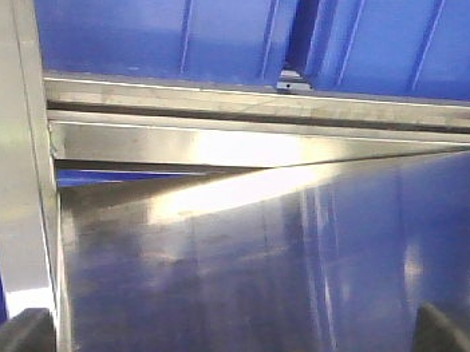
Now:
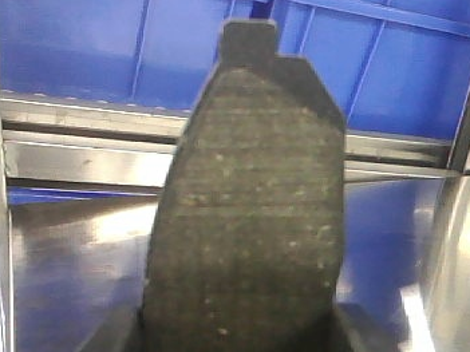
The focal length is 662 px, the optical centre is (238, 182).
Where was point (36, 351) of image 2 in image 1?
[85, 338]
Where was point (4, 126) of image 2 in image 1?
[49, 106]
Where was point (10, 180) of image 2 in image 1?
[57, 161]
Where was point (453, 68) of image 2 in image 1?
out of view
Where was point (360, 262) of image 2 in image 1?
[430, 241]
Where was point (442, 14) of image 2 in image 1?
out of view
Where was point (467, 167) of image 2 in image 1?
out of view
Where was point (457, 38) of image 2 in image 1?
out of view
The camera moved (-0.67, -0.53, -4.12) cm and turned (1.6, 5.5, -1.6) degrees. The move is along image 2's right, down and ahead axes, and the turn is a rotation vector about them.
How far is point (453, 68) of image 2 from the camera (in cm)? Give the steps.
Match in image 1: out of view, so can't triangulate
Depth by eye: about 89.8 cm
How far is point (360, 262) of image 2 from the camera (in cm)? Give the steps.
Match in image 1: (430, 241)
Lens distortion: small
Corrected for the turn = (430, 241) rotated by (-1.6, -5.5, 1.6) degrees = (361, 263)
Parallax in x = 361 - 360 = 1 px, too small to triangulate
Depth by eye: about 64.6 cm
